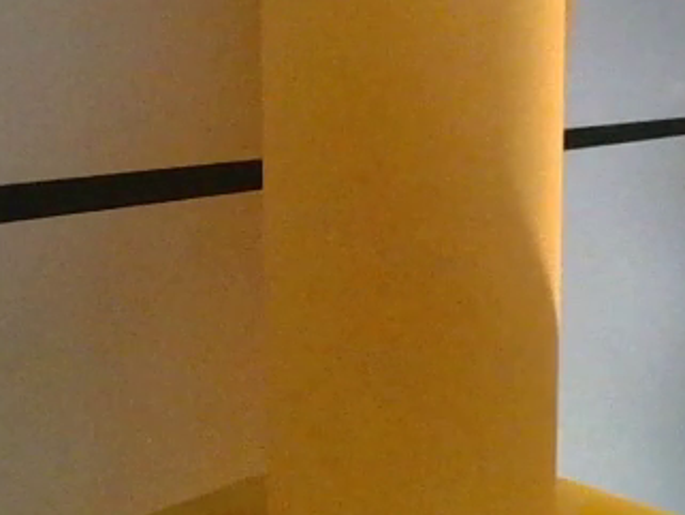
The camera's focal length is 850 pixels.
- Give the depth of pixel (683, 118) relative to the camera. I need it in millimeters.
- 178 millimeters
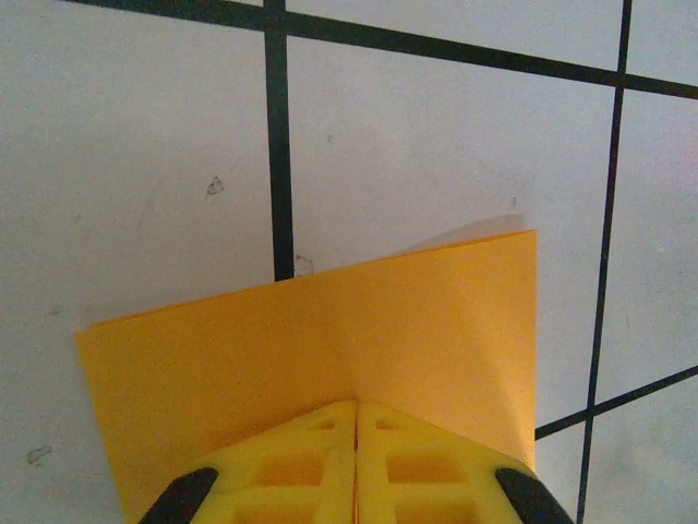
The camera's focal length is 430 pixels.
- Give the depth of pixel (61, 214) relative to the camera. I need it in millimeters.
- 64 millimeters
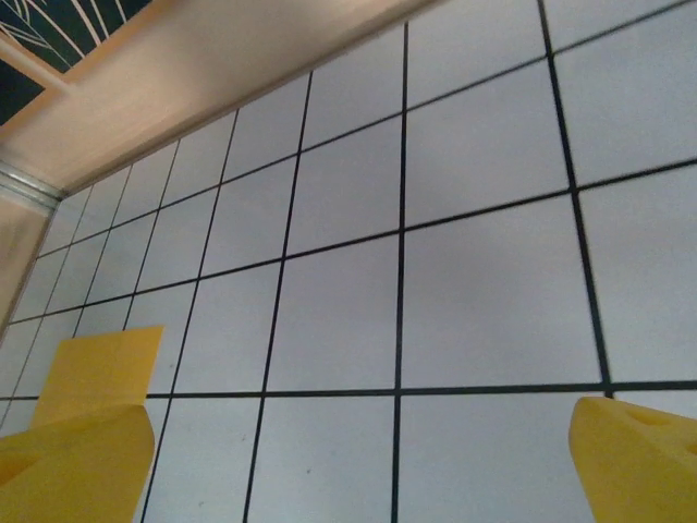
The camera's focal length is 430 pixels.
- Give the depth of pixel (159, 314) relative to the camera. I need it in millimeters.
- 392 millimeters
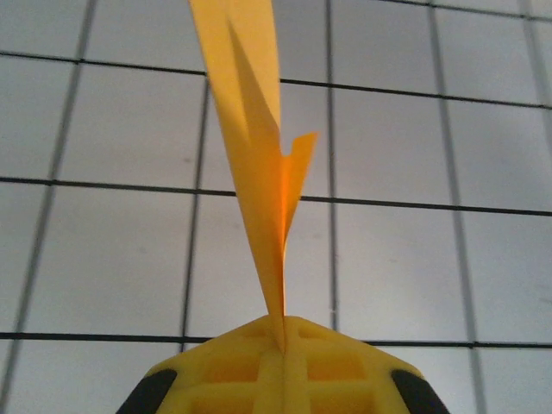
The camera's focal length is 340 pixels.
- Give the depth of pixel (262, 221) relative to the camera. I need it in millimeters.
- 86 millimeters
